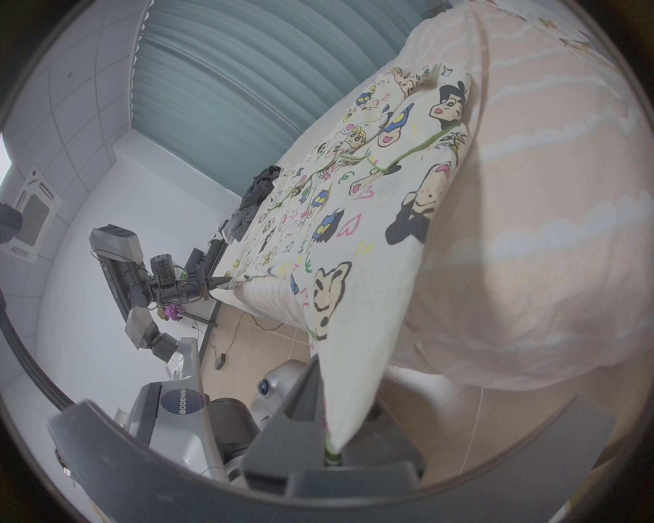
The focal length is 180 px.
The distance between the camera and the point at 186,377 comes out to 26.5 cm.
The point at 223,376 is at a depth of 132.5 cm.
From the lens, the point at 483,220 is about 7.8 cm away.
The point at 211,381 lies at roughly 149.5 cm from the camera.
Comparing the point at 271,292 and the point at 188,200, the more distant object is the point at 188,200.
